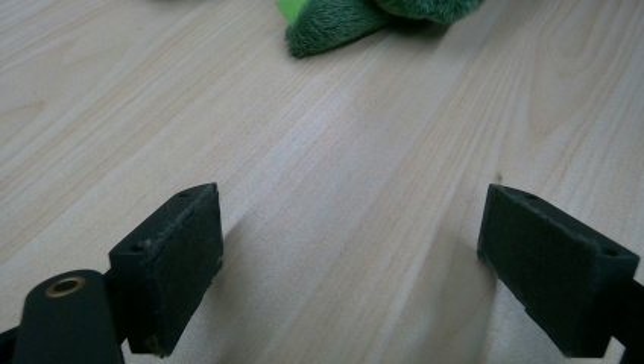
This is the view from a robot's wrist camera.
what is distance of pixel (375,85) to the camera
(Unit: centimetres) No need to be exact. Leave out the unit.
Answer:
14
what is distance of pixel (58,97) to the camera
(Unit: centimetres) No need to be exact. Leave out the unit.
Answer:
13
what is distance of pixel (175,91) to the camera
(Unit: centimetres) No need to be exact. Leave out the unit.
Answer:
13
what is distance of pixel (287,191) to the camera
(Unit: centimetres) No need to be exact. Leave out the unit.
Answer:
11
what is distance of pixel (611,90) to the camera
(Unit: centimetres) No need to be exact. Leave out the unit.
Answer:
14
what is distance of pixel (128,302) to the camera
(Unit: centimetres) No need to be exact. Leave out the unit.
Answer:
6
